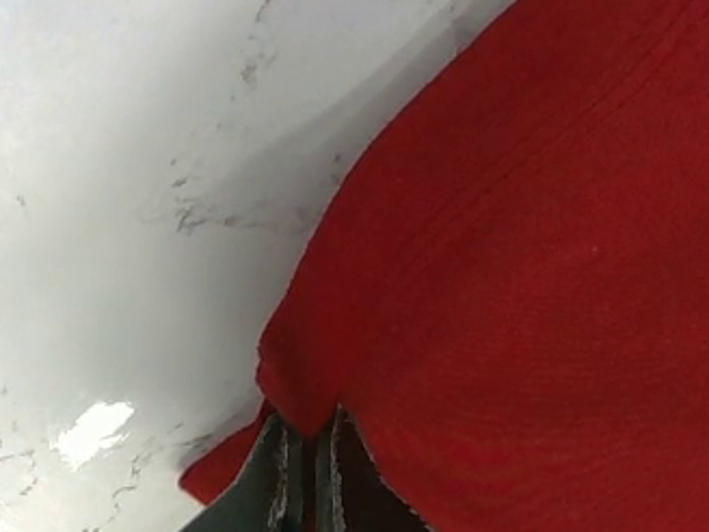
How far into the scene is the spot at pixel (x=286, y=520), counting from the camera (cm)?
I'd estimate 9.5 centimetres.
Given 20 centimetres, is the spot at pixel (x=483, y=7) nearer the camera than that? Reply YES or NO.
YES.
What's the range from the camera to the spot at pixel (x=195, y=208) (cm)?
Maybe 13.2 centimetres.
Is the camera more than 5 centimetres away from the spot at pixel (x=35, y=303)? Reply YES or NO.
YES.
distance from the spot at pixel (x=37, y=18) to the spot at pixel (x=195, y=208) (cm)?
Roughly 3.5 centimetres in a straight line.
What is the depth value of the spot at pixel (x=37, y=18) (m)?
It's about 0.116 metres away.
